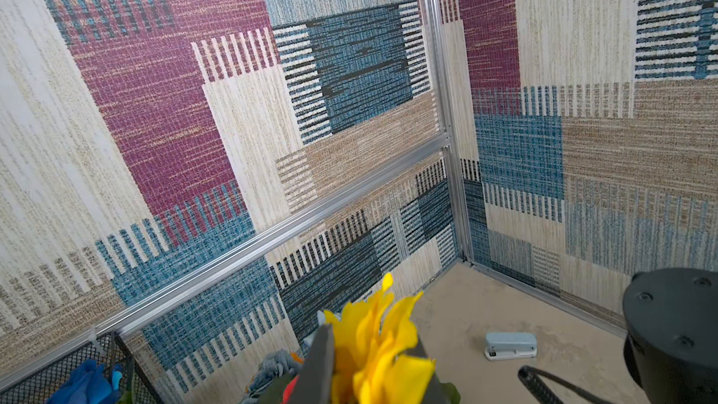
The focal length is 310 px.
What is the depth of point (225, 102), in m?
0.531
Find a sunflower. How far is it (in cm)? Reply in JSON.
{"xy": [382, 377], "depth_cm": 7.3}
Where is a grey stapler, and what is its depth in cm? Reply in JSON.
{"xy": [510, 344], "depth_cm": 66.9}
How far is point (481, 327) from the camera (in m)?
0.752
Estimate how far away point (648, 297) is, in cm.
17.1
